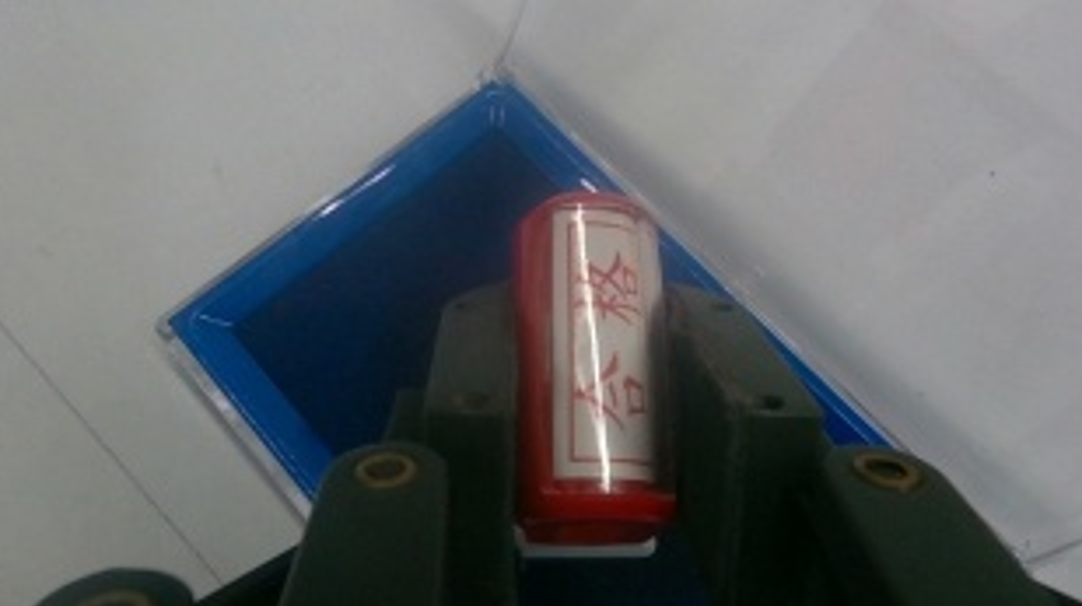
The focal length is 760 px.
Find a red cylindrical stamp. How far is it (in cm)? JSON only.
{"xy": [597, 499], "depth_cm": 8.5}
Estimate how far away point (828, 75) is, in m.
0.183
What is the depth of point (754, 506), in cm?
7.4
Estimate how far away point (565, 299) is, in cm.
9.5
